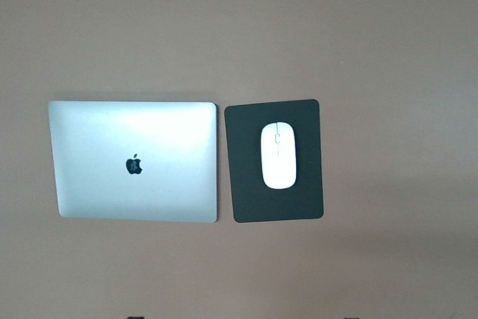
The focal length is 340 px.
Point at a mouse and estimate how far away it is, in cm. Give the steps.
Pixel: (279, 155)
Opposite edges: (276, 122), (281, 189)
Size in the image = √((281 - 276)² + (189 - 122)²) = 67 px
Physical size ≈ 11.4 cm
Depth = focal length · physical size / size in the image = 340 · 11.4 / 67 = 57.9 cm
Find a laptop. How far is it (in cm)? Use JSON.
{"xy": [138, 162], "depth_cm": 60.2}
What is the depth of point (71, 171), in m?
0.616
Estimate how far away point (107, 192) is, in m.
0.619
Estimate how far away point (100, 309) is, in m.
0.674
